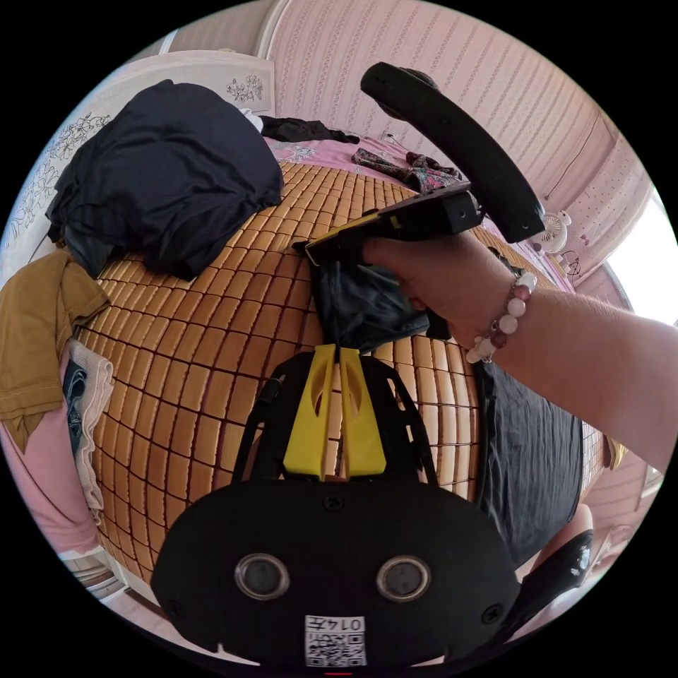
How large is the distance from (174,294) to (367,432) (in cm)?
26.5

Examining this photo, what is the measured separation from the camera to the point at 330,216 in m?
0.30

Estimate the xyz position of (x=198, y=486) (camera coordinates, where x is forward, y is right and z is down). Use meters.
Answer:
(0.120, -0.127, 0.124)

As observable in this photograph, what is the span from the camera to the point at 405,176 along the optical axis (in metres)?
0.47

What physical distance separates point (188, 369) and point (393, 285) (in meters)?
0.25

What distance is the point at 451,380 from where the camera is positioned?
0.22 m

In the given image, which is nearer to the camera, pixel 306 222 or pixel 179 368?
pixel 179 368

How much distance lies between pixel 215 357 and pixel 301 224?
23.9 cm

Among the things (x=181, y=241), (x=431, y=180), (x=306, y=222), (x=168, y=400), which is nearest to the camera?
(x=168, y=400)

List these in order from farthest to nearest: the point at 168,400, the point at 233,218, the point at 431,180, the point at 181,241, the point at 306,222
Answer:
the point at 431,180 > the point at 306,222 > the point at 233,218 > the point at 181,241 > the point at 168,400

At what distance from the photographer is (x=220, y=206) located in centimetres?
22.1

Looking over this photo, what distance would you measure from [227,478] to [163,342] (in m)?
0.16

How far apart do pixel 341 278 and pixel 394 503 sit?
0.748ft

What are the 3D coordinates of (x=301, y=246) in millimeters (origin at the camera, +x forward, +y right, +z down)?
(256, -57, -141)

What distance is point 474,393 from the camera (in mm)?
217

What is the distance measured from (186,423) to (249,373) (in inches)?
3.12

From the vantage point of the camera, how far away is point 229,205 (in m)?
0.23

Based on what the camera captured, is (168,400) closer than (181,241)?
Yes

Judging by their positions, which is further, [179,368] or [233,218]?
[233,218]

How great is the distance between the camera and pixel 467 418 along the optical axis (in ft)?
0.66

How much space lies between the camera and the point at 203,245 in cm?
20.1

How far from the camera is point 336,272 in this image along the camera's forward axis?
0.752 feet

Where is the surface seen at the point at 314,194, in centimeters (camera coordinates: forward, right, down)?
(34.3, -5.7, -31.7)
